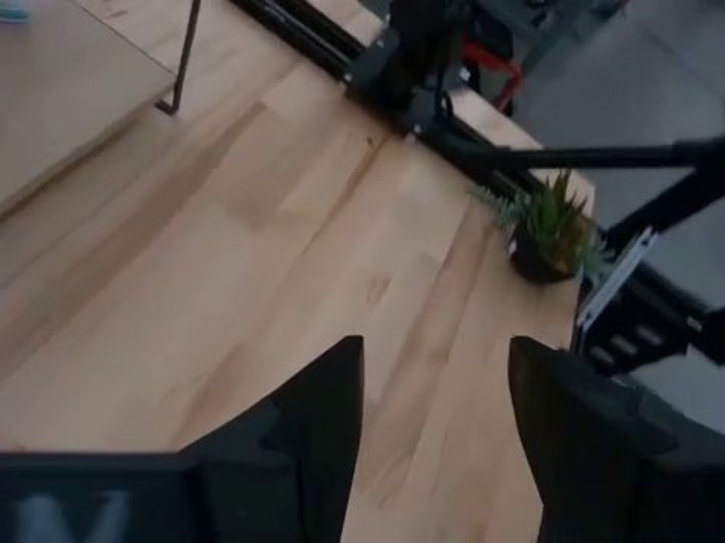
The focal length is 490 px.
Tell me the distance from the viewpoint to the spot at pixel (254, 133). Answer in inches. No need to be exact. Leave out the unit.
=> 21
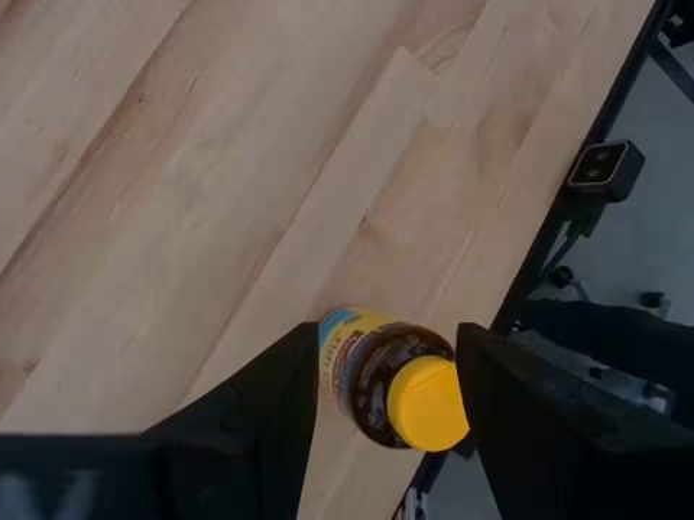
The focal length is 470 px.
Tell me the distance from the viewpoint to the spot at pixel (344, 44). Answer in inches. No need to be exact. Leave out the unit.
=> 14
